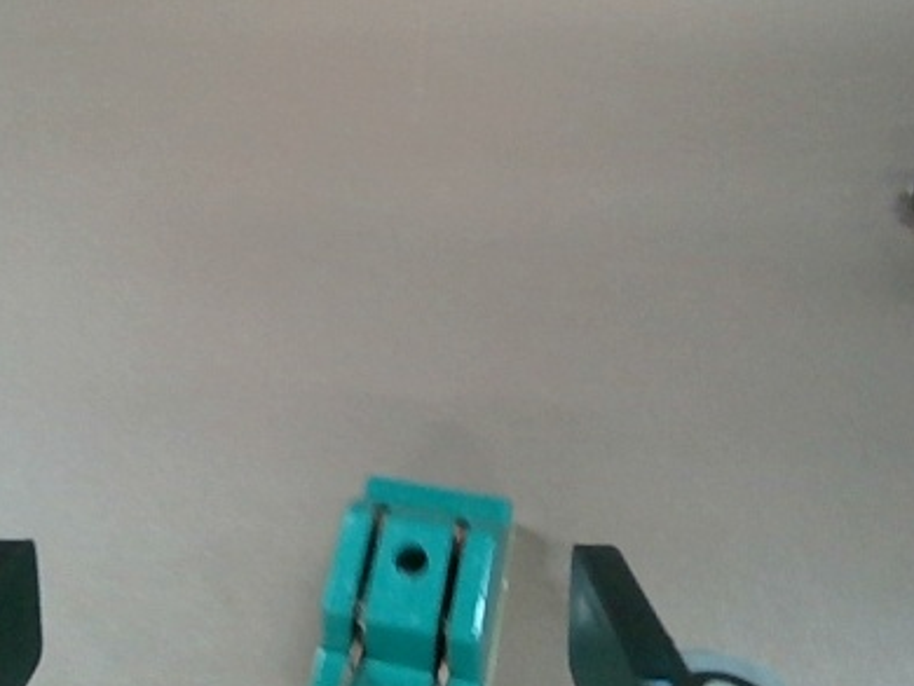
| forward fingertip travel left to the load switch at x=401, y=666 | 60 mm |
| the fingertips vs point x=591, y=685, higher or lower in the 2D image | higher |
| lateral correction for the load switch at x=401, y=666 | right |
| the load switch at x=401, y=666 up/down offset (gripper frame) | 47 mm down |
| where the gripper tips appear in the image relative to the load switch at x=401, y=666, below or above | above |
